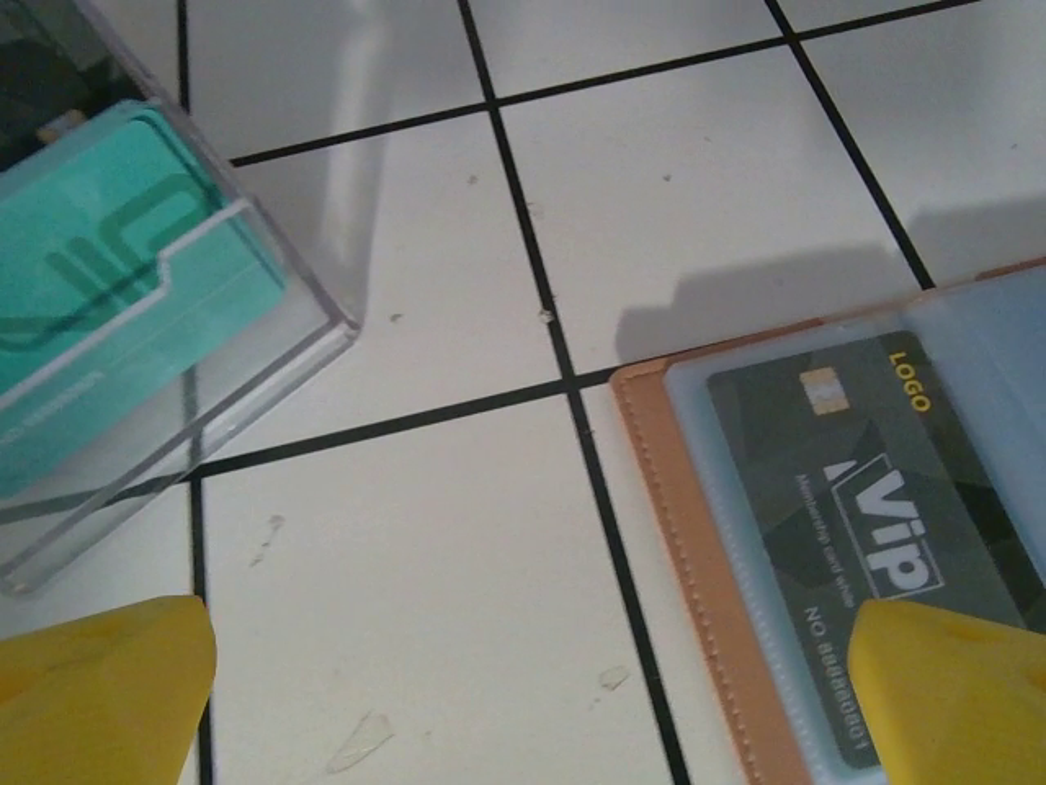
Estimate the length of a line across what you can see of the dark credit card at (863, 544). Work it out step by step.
Actual size ≈ 5.3 cm
Edge pixels: (774, 577), (996, 497)
Size in pixels = √((996 - 774)² + (577 - 497)²) = 236 px
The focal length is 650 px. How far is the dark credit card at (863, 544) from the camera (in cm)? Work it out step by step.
Distance = focal length · actual size / size in pixels = 650 · 5.3 / 236 = 14.6 cm
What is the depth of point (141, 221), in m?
0.15
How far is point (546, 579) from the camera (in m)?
0.15
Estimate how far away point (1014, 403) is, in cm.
15.1
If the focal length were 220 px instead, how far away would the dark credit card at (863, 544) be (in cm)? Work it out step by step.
Distance = focal length · actual size / size in pixels = 220 · 5.3 / 236 = 4.9 cm
